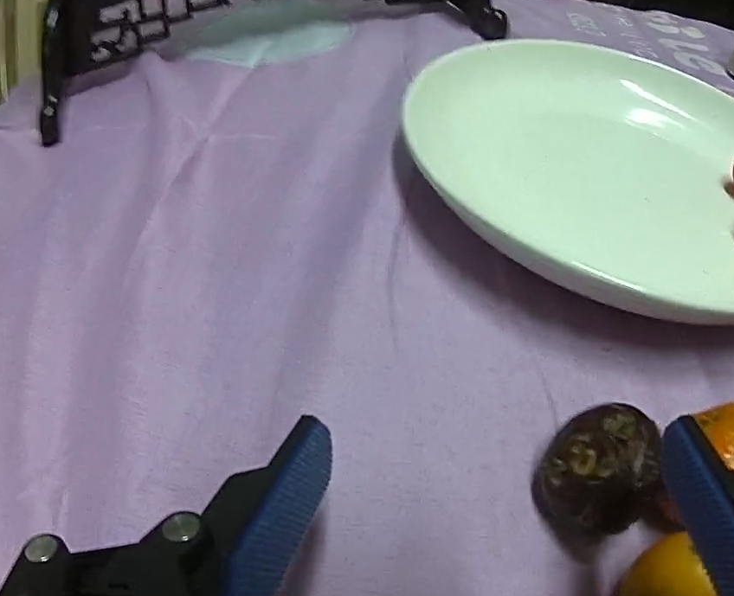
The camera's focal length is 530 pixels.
Operator: the camera and pixel (348, 278) more than 10 cm apart? Reply YES or NO.
Robot: YES
Operator: Compute the depth of pixel (311, 60) in camera coordinates.
Robot: 38.5 cm
Operator: What is the distance between the camera and pixel (291, 75)?
Robot: 36.4 cm
Operator: Could you work out the distance between pixel (348, 278) and pixel (718, 72)?
Robot: 45.7 cm
Operator: What's the spatial distance between pixel (291, 75) and pixel (311, 60)?
Robot: 3.2 cm
Operator: Determine whether pixel (679, 323) is located at a distance greater than 50 cm from the camera. Reply YES or NO.
Robot: NO
Operator: From the camera's point of view, is pixel (484, 344) more than 10 cm away? Reply YES or NO.
Robot: YES
Operator: Let me know the depth of pixel (346, 499).
Robot: 15.8 cm
